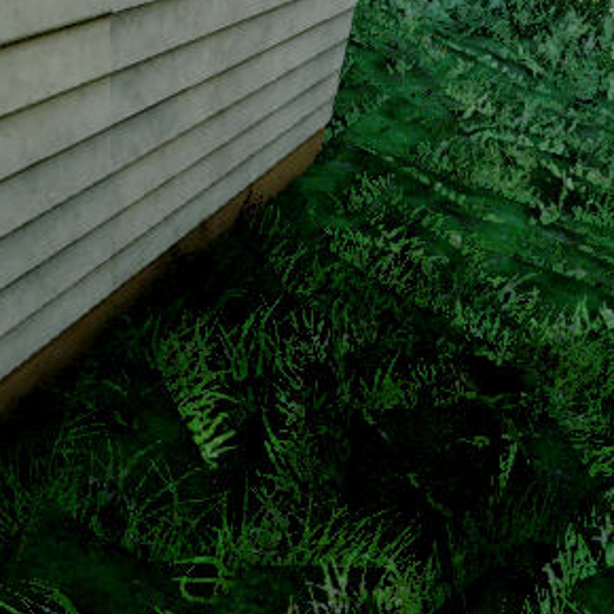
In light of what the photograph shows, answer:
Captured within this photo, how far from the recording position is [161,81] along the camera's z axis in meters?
3.55

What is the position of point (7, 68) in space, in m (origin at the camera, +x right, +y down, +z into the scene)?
(-1.03, -0.83, 2.66)

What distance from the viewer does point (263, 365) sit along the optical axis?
4.28m

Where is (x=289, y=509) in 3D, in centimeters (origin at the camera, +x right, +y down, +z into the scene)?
(-7, 106, 352)

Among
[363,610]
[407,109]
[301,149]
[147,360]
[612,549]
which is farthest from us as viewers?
[407,109]

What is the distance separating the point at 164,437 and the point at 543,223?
4.31 meters

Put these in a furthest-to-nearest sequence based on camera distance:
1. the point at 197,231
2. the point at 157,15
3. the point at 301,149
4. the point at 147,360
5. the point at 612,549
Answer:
1. the point at 301,149
2. the point at 197,231
3. the point at 147,360
4. the point at 612,549
5. the point at 157,15

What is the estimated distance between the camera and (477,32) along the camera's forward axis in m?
10.6

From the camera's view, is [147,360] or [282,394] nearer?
[282,394]

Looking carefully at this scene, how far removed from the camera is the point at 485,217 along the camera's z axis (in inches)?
243

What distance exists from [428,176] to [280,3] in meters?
2.72

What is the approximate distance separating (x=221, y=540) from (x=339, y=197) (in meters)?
3.56

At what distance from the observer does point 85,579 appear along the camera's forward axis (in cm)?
311

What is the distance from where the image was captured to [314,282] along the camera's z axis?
15.8 ft

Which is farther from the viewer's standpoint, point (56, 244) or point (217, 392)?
point (217, 392)

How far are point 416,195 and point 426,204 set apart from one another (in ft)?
0.47

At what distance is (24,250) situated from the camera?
10.4ft

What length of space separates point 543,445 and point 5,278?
3.13 m

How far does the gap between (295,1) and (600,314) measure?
3348 mm

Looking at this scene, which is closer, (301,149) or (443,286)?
(443,286)

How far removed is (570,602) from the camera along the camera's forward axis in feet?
10.9

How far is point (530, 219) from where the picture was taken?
631 cm

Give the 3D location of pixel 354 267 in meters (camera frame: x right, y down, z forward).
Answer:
(0.36, -0.26, 4.73)
